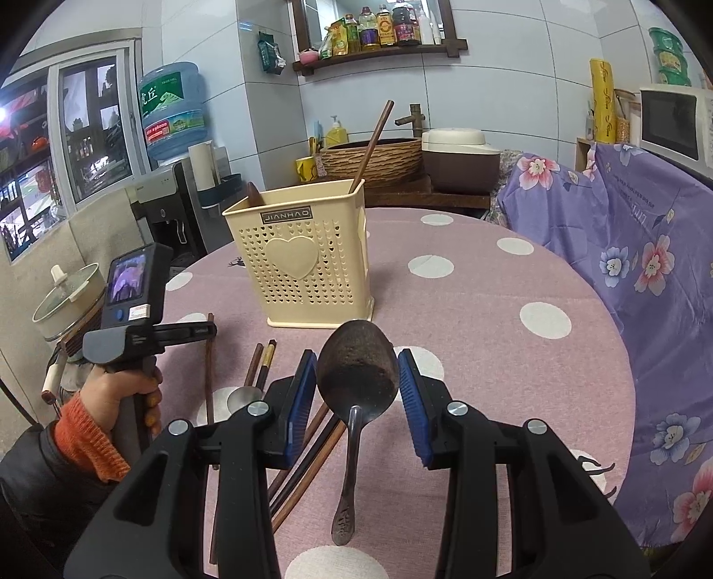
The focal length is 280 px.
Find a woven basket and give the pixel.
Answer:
(374, 162)

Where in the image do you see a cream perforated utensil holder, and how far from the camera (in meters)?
[308, 263], 0.271 meters

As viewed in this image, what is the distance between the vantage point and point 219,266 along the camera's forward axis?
518mm

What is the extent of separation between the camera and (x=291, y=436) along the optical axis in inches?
2.66

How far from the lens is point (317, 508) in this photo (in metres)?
0.150

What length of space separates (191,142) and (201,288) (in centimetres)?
72.4

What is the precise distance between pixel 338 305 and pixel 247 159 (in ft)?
2.956

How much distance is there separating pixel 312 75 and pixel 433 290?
1228 mm

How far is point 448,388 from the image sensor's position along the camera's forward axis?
0.228m

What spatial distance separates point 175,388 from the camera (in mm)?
256

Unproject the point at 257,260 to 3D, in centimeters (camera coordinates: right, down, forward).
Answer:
(-10.7, -2.9, 28.0)

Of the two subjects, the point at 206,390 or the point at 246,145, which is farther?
the point at 246,145

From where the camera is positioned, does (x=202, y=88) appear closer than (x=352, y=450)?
No

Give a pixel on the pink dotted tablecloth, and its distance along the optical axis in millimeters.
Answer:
(490, 285), 346 millimeters

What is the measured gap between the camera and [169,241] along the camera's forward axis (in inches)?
36.52

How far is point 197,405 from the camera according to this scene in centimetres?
23.7

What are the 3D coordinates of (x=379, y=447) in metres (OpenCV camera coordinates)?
(0.018, 0.127, 0.191)

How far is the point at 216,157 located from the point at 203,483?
112.4 cm

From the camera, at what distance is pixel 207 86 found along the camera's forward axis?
755mm

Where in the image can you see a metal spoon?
(357, 370)

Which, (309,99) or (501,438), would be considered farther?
(309,99)
